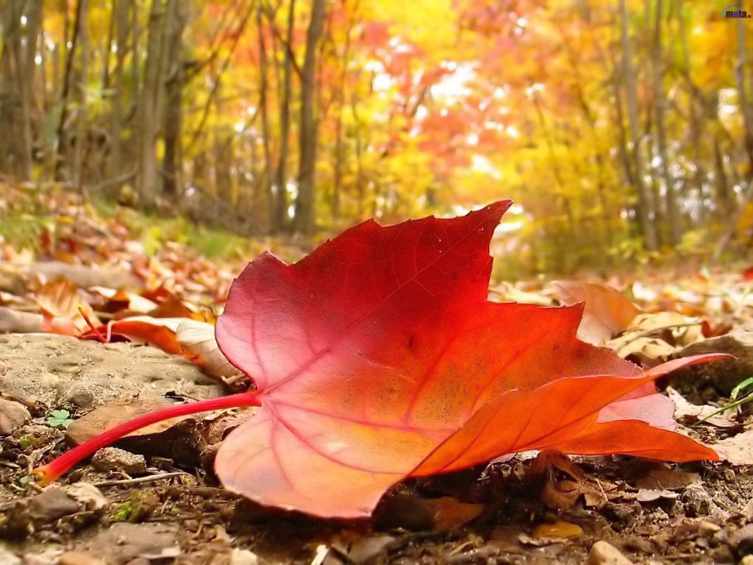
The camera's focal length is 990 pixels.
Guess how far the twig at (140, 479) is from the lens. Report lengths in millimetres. 200
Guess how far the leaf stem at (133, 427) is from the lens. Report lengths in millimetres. 182
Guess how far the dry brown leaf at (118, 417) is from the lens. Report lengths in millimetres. 215
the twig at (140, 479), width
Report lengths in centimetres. 0.1
